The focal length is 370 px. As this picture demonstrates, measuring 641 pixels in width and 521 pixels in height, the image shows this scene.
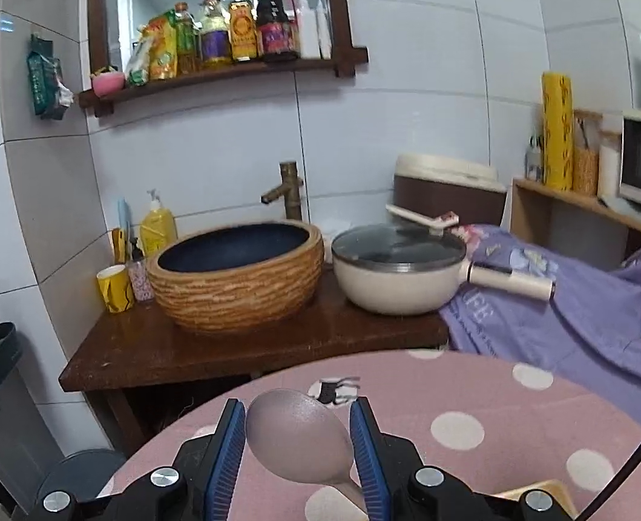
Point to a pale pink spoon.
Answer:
(301, 438)

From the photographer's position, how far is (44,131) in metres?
0.63

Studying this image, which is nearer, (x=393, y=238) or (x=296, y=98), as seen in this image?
(x=393, y=238)

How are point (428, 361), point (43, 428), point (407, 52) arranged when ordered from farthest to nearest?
point (407, 52)
point (43, 428)
point (428, 361)

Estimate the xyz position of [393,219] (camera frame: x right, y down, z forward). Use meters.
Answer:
(0.210, -0.121, 1.052)

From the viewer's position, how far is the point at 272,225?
922 millimetres

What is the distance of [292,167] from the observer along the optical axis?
0.92 m

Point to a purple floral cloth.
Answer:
(634, 329)

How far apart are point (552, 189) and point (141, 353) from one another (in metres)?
1.17

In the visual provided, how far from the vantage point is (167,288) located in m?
0.64

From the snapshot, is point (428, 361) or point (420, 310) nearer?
point (428, 361)

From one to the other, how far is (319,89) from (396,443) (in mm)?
1004

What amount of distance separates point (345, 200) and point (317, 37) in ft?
1.54

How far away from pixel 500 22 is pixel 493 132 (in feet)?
1.31

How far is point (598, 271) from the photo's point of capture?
675 millimetres

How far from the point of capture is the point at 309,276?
0.72 meters

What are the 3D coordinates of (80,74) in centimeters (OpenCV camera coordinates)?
(-65.8, -55.8, 79.6)

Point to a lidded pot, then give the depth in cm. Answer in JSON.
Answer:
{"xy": [397, 275], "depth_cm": 65.4}

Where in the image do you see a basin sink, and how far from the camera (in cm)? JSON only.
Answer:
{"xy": [240, 281], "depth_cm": 62.3}

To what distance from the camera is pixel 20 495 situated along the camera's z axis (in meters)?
0.48

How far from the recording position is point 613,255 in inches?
33.87
